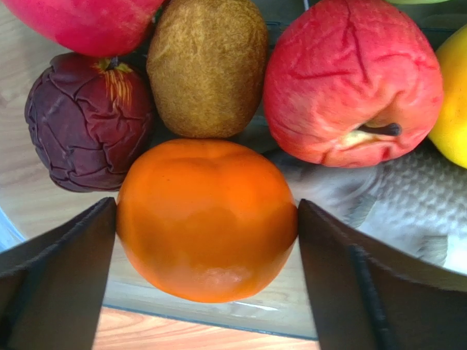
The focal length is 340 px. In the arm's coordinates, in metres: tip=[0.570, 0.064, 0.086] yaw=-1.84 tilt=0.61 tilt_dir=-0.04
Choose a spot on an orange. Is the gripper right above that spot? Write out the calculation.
Orange: at (208, 242)
Where the gripper would land: (208, 210)
Gap right in the image ≈ 0.004 m
Gap up in the image ≈ 0.000 m
Image right, in the arm's axes = (cos(yaw), sin(yaw)) = (cos(-1.84), sin(-1.84)) = (-0.266, -0.964)
Image up, in the arm's axes = (-sin(yaw), cos(yaw)) = (0.964, -0.266)
Move = gap right * image right + gap up * image up = 0.004 * (-0.266, -0.964) + 0.000 * (0.964, -0.266) = (-0.001, -0.004) m
New position = tip + move = (0.570, 0.064) + (-0.001, -0.004) = (0.569, 0.060) m
Distance to move = sqrt((-0.001)^2 + (-0.004)^2) = 0.004 m
Lined up (within 0.02 m)? 0.004 < 0.02, so yes
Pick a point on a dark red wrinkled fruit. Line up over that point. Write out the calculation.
Dark red wrinkled fruit: at (88, 122)
Where the gripper would land: (208, 210)
Gap right in the image ≈ -0.056 m
Gap up in the image ≈ 0.036 m
Image right, in the arm's axes = (cos(yaw), sin(yaw)) = (cos(-1.84), sin(-1.84)) = (-0.266, -0.964)
Image up, in the arm's axes = (-sin(yaw), cos(yaw)) = (0.964, -0.266)
Move = gap right * image right + gap up * image up = -0.056 * (-0.266, -0.964) + 0.036 * (0.964, -0.266) = (0.050, 0.044) m
New position = tip + move = (0.570, 0.064) + (0.050, 0.044) = (0.620, 0.108) m
Distance to move = sqrt(0.050^2 + 0.044^2) = 0.067 m
Already lined up (within 0.02 m)? 0.067 >= 0.02, so no
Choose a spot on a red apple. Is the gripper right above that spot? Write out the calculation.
Red apple: at (352, 79)
Where the gripper would land: (208, 210)
Gap right in the image ≈ 0.050 m
Gap up in the image ≈ 0.057 m
Image right, in the arm's axes = (cos(yaw), sin(yaw)) = (cos(-1.84), sin(-1.84)) = (-0.266, -0.964)
Image up, in the arm's axes = (-sin(yaw), cos(yaw)) = (0.964, -0.266)
Move = gap right * image right + gap up * image up = 0.050 * (-0.266, -0.964) + 0.057 * (0.964, -0.266) = (0.042, -0.063) m
New position = tip + move = (0.570, 0.064) + (0.042, -0.063) = (0.612, 0.001) m
Distance to move = sqrt(0.042^2 + (-0.063)^2) = 0.076 m
Lined up (within 0.02 m)? 0.076 >= 0.02, so no
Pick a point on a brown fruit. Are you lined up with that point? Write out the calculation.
Brown fruit: at (208, 60)
Where the gripper would land: (208, 210)
Gap right in the image ≈ -0.002 m
Gap up in the image ≈ 0.064 m
Image right, in the arm's axes = (cos(yaw), sin(yaw)) = (cos(-1.84), sin(-1.84)) = (-0.266, -0.964)
Image up, in the arm's axes = (-sin(yaw), cos(yaw)) = (0.964, -0.266)
Move = gap right * image right + gap up * image up = -0.002 * (-0.266, -0.964) + 0.064 * (0.964, -0.266) = (0.062, -0.015) m
New position = tip + move = (0.570, 0.064) + (0.062, -0.015) = (0.632, 0.049) m
Distance to move = sqrt(0.062^2 + (-0.015)^2) = 0.064 m
Lined up (within 0.02 m)? 0.064 >= 0.02, so no
